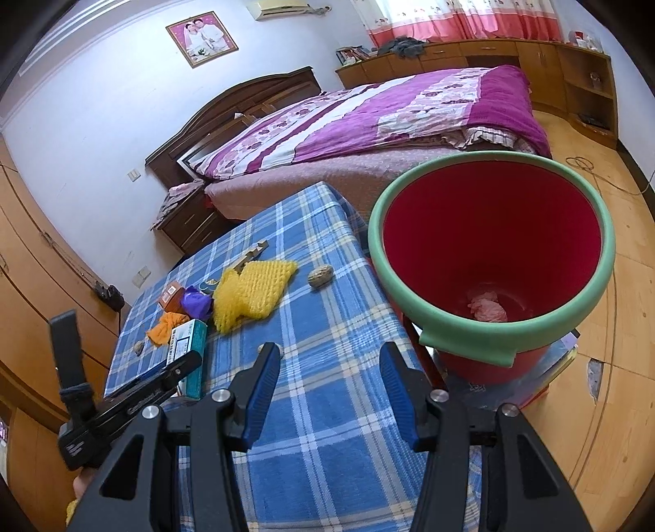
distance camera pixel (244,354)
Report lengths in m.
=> 0.24
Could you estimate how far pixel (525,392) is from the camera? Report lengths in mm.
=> 261
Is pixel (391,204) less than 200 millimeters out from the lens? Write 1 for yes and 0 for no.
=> 0
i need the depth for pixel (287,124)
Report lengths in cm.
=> 164
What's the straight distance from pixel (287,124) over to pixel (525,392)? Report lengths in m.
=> 2.06
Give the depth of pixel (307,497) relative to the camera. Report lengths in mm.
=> 127
